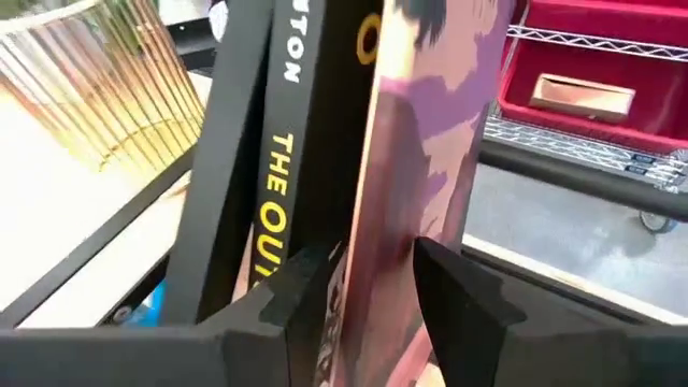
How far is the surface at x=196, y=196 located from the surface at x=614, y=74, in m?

approx 1.310 m

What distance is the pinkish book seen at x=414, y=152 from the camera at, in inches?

Approximately 3.6 in.

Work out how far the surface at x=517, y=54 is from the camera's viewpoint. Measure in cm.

The camera is 113.4 cm from the surface at x=517, y=54.

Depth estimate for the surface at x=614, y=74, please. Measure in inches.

40.7 in, roughly.

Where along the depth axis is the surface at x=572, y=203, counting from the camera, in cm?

Estimated at 127.9 cm.

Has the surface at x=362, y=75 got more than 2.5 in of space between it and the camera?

Yes.

